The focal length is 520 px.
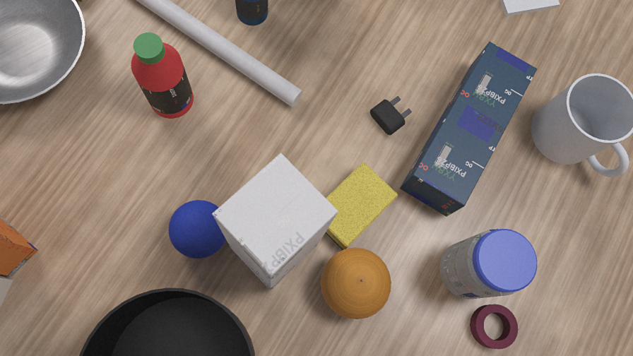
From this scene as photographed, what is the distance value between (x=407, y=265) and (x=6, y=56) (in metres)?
0.570

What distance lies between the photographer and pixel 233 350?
0.588 meters

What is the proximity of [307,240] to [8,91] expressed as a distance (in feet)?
1.512

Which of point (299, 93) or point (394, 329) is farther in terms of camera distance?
point (299, 93)

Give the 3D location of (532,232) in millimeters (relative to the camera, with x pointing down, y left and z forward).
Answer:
(69, -275, 660)

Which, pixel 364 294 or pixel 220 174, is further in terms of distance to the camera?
pixel 220 174

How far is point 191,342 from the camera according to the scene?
1.925ft

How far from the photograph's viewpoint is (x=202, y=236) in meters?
0.561

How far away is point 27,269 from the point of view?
1.957 ft

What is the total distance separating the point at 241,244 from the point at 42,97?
40.2 cm

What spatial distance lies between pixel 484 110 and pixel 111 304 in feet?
1.626

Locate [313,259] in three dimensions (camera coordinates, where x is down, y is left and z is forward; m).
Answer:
(0.099, 0.004, 0.627)

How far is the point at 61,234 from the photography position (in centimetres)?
61.0

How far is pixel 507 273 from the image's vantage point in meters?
0.523

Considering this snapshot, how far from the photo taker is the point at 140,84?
0.576 metres

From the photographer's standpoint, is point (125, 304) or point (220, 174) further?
point (220, 174)

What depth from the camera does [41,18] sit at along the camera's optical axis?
0.675 meters

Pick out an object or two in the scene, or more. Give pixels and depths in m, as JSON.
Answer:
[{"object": "box", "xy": [275, 220], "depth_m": 0.421}, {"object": "bottle", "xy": [161, 76], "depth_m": 0.562}, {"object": "plug", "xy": [389, 116], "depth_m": 0.664}, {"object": "sponge", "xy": [357, 204], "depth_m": 0.616}]
